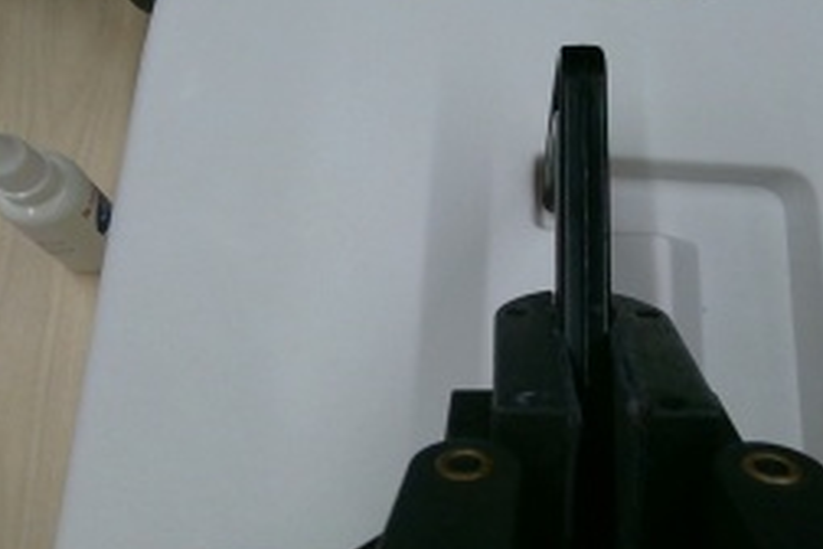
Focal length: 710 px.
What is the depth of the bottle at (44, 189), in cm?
24.5
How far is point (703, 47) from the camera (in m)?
0.15
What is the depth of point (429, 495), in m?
0.07
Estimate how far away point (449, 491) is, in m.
0.07
